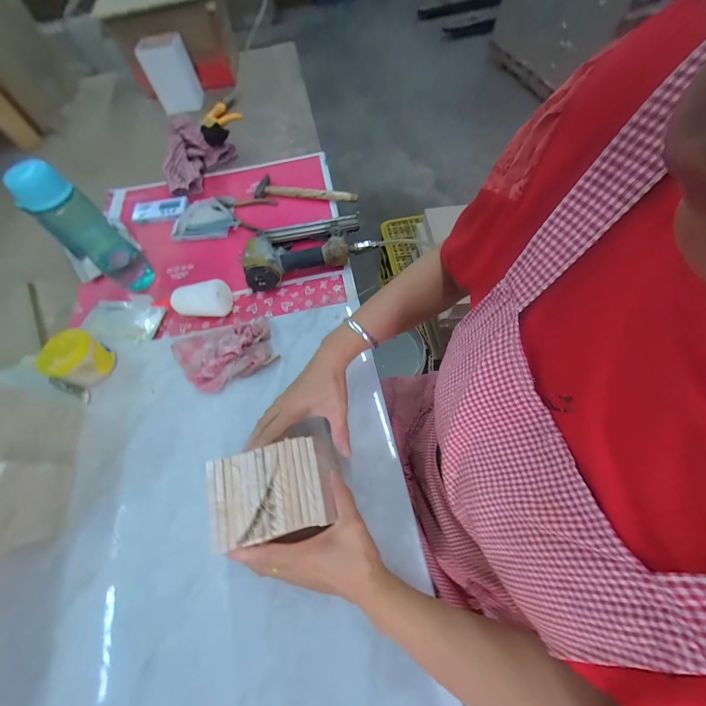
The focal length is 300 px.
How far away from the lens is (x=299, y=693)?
315 mm

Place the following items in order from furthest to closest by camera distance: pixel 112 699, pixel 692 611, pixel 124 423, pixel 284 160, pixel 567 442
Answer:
pixel 284 160
pixel 124 423
pixel 112 699
pixel 567 442
pixel 692 611

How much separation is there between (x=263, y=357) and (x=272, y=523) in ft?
0.847

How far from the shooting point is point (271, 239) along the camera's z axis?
0.615m

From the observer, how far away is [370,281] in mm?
1598

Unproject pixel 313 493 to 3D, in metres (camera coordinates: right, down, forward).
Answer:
(-0.041, 0.144, 0.307)

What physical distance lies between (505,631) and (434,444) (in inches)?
8.22

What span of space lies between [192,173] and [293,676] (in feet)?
3.097

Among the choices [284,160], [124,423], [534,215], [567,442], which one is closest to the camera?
[567,442]

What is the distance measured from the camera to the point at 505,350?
216mm

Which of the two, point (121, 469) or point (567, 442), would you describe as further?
point (121, 469)

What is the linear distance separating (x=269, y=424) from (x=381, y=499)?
18.0cm

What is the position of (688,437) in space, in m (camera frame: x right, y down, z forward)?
(0.148, 0.037, 0.132)

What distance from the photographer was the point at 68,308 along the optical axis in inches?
24.18

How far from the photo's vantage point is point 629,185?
159mm

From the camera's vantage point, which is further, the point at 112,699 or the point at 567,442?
the point at 112,699

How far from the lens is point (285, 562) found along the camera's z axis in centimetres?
32.0

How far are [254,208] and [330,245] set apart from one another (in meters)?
0.281

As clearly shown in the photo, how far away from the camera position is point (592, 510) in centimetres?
16.5

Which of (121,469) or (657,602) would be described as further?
(121,469)

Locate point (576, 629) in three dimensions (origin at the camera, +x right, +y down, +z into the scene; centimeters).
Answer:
(12.8, 15.9, 17.2)

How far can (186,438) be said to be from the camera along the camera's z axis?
1.460ft

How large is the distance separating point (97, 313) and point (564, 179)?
0.741 m
